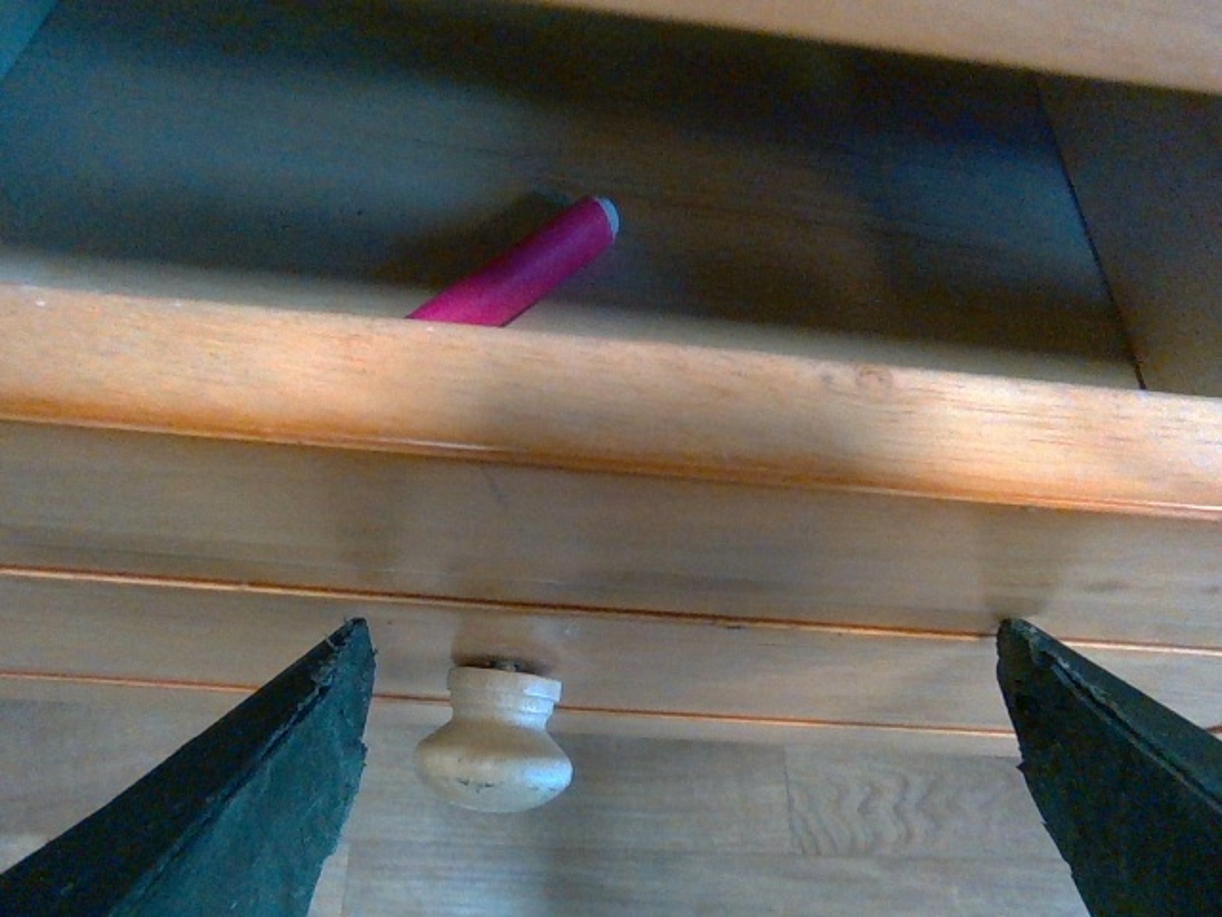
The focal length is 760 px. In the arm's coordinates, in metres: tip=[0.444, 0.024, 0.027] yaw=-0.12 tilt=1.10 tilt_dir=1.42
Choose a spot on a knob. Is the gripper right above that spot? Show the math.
Knob: pixel (495, 738)
Going straight down, the gripper lands at: (672, 638)
Gap right in the image ≈ -0.023 m
Gap up in the image ≈ -0.010 m
Image right, in the arm's axes = (cos(yaw), sin(yaw)) = (cos(-0.12), sin(-0.12)) = (0.993, -0.120)
Image up, in the arm's axes = (-sin(yaw), cos(yaw)) = (0.120, 0.993)
Move = gap right × image right + gap up × image up = -0.023 × (0.993, -0.120) + (-0.010) × (0.120, 0.993) = (-0.024, -0.007) m
Goal = tip + move = (0.444, 0.024) + (-0.024, -0.007) = (0.420, 0.017) m
Length of the move = √((-0.024)² + (-0.007)²) = 0.025 m
Lined up (within 0.02 m)? 0.025 ≥ 0.02, so no
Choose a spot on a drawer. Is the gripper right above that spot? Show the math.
Drawer: pixel (611, 409)
Going straight down, the gripper lands at: (672, 638)
Gap right in the image ≈ -0.012 m
Gap up in the image ≈ 0.004 m
Image right, in the arm's axes = (cos(yaw), sin(yaw)) = (cos(-0.12), sin(-0.12)) = (0.993, -0.120)
Image up, in the arm's axes = (-sin(yaw), cos(yaw)) = (0.120, 0.993)
Move = gap right × image right + gap up × image up = -0.012 × (0.993, -0.120) + 0.004 × (0.120, 0.993) = (-0.011, 0.005) m
Goal = tip + move = (0.444, 0.024) + (-0.011, 0.005) = (0.433, 0.029) m
Length of the move = √((-0.011)² + 0.005²) = 0.012 m
Lined up (within 0.02 m)? 0.012 < 0.02, so yes
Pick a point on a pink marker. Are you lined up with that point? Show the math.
Pink marker: pixel (520, 266)
Going straight down, the gripper lands at: (672, 638)
Gap right in the image ≈ -0.029 m
Gap up in the image ≈ 0.107 m
Image right, in the arm's axes = (cos(yaw), sin(yaw)) = (cos(-0.12), sin(-0.12)) = (0.993, -0.120)
Image up, in the arm's axes = (-sin(yaw), cos(yaw)) = (0.120, 0.993)
Move = gap right × image right + gap up × image up = -0.029 × (0.993, -0.120) + 0.107 × (0.120, 0.993) = (-0.016, 0.110) m
Goal = tip + move = (0.444, 0.024) + (-0.016, 0.110) = (0.428, 0.134) m
Length of the move = √((-0.016)² + 0.110²) = 0.111 m
Lined up (within 0.02 m)? 0.111 ≥ 0.02, so no
